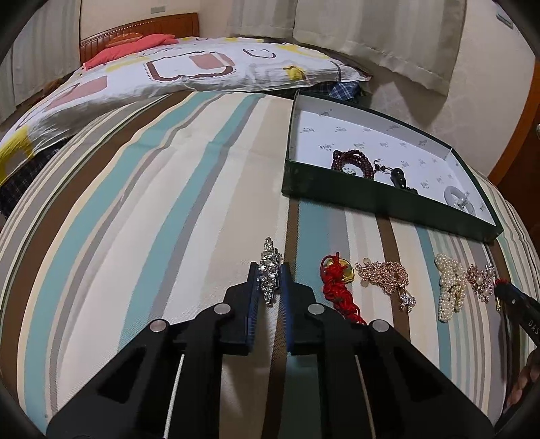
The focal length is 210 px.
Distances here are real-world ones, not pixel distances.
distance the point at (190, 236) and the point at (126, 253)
I'd say 5.2 centimetres.

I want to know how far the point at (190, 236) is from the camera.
Around 13.9 centimetres.

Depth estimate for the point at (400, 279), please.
Roughly 13.1 centimetres from the viewpoint.

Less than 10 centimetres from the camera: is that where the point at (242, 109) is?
No

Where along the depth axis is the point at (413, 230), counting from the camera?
I'd estimate 17.0 centimetres.

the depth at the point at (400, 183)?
19.9 centimetres from the camera.

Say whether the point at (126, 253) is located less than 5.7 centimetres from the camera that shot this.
No

